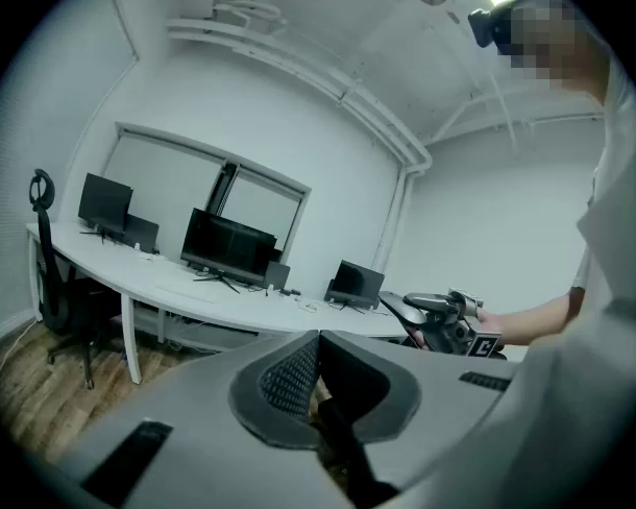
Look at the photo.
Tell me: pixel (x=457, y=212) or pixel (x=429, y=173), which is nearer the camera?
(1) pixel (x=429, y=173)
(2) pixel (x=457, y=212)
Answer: (2)
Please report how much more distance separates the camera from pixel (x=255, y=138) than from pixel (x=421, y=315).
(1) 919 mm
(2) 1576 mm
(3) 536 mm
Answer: (1)
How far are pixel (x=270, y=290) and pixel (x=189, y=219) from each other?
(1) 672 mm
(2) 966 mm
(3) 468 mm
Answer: (2)
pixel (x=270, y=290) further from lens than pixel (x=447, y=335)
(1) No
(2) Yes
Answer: (2)
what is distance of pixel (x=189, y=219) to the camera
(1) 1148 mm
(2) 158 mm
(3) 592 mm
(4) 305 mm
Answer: (1)
